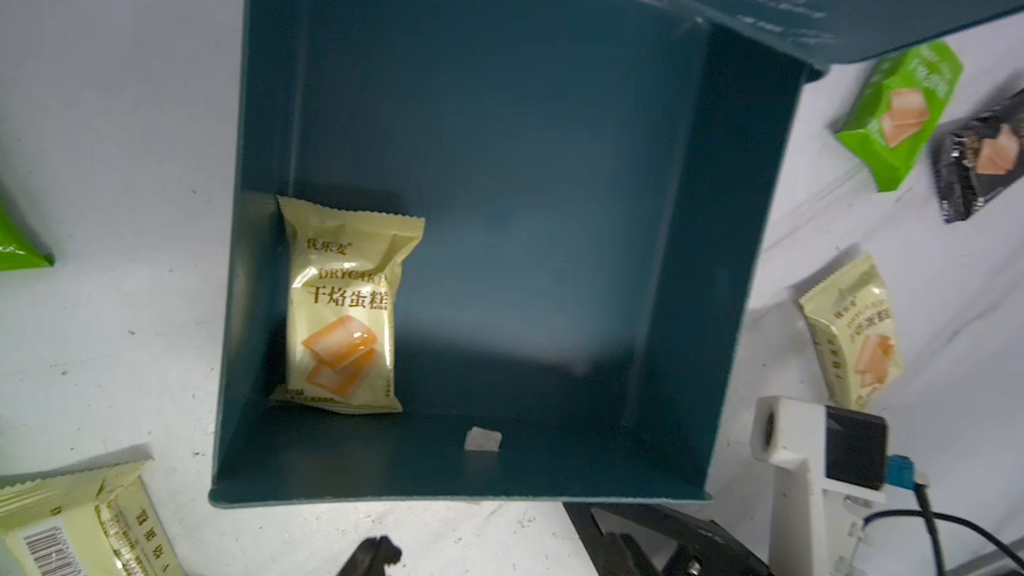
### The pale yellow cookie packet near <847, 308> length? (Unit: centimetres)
8.0cm

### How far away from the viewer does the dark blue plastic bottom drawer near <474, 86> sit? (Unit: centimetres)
18.5cm

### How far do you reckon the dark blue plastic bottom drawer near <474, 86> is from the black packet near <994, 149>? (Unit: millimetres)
301mm

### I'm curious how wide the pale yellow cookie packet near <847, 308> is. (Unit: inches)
1.9in

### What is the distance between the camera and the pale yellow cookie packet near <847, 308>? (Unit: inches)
9.9in

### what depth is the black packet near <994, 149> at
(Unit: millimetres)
247mm

